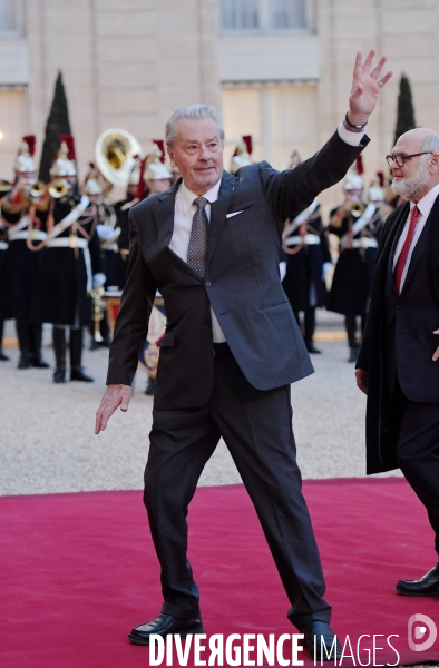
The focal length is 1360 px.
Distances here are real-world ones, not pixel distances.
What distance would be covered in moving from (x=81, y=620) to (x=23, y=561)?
921mm

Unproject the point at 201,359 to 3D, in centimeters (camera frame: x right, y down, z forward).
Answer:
(-6, 8, 426)

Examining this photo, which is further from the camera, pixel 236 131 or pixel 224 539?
pixel 236 131

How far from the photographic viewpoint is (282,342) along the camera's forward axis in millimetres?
4230

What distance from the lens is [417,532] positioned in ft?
19.2

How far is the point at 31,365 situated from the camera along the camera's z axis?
13555mm

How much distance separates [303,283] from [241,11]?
770cm

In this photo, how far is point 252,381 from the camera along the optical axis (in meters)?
4.14

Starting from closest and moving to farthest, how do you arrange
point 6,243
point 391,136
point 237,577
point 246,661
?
point 246,661 < point 237,577 < point 6,243 < point 391,136

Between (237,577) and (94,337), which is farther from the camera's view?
(94,337)

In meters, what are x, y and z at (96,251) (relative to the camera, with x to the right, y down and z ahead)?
(-1.11, -0.75, 12.27)

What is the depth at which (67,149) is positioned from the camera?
12680 millimetres

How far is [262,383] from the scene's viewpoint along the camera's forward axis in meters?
4.14

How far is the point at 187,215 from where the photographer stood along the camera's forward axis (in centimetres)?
434

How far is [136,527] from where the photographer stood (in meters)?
6.07

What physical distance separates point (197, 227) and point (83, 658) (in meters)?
1.37

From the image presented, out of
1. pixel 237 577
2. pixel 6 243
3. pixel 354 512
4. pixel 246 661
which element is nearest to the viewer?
pixel 246 661

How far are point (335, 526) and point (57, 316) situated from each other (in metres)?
6.27

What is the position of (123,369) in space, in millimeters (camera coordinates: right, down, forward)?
(-313, 114, 4438)

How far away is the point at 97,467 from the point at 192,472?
354cm

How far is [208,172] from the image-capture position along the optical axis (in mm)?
4254

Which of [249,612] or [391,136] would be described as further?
[391,136]

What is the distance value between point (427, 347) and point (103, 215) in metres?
11.2
